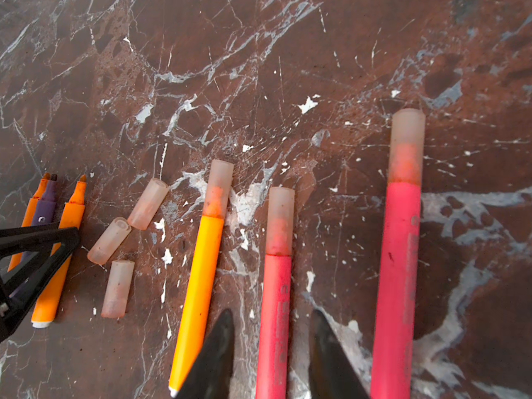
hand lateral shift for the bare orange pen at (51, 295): left by 0.183 m
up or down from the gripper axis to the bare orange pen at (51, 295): down
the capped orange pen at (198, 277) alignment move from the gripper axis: left by 0.040 m and down by 0.048 m
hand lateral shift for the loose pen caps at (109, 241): left by 0.122 m
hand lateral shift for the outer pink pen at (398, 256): right by 0.061 m
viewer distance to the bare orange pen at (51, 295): 0.240 m
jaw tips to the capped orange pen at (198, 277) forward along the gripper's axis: 0.062 m
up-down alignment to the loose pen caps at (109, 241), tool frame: down by 0.064 m
